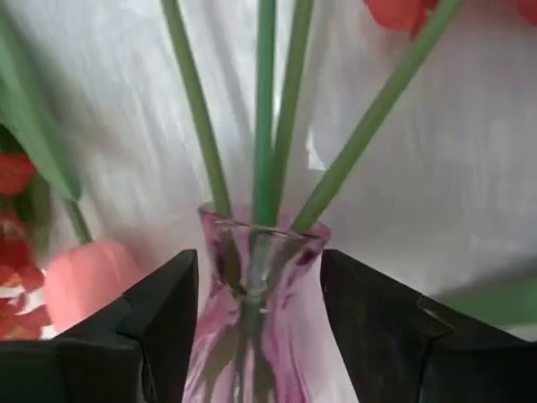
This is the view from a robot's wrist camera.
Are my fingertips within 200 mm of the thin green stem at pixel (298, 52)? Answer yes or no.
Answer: yes
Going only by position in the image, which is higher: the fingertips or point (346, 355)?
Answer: the fingertips
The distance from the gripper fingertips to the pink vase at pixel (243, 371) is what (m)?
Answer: 0.035
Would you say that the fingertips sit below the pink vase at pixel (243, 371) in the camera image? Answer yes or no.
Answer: no
